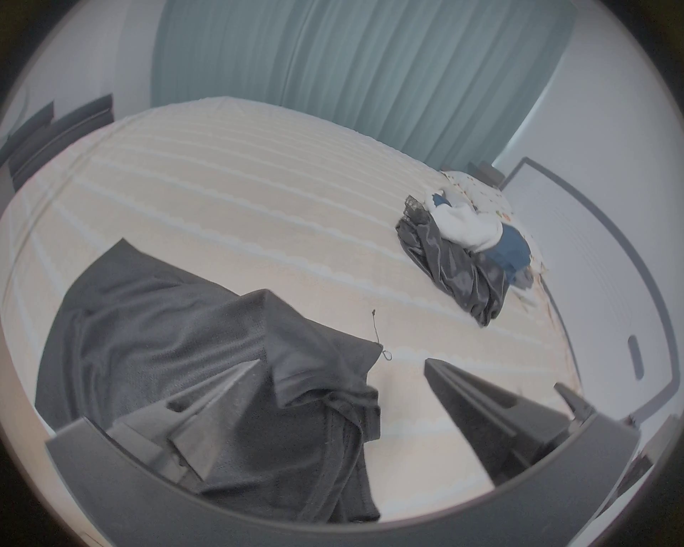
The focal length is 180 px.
[request] please estimate depth for pixel [245, 197]
I need it in inches.
[reply] 9.9 inches
[request] Pixel [349, 256] — depth (inches)?
[reply] 9.8 inches
[request] How far do you reckon pixel [275, 281] is from pixel [391, 352] (inches)?
[reply] 5.7 inches
[request] For this image, determine the depth of pixel [341, 407]. I need it in inches.
[reply] 4.8 inches
[request] Which is nearest the camera out of pixel [314, 151] and pixel [275, 281]?
[reply] Pixel [275, 281]
